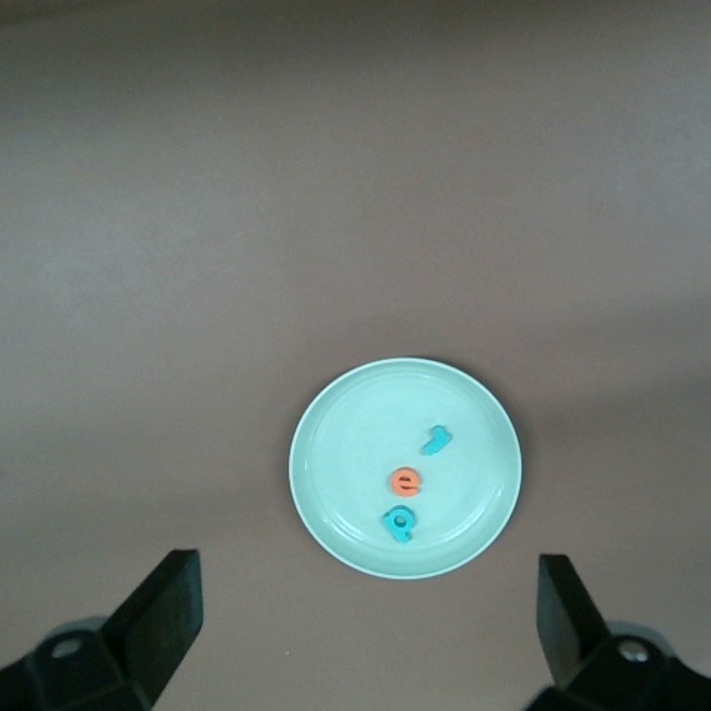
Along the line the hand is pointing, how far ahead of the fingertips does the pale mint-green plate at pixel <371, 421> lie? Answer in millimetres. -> about 336 mm
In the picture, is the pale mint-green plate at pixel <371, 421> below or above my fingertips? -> above
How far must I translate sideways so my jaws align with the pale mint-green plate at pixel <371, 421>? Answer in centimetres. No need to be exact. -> 2 cm left
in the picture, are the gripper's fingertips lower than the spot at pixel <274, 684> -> no
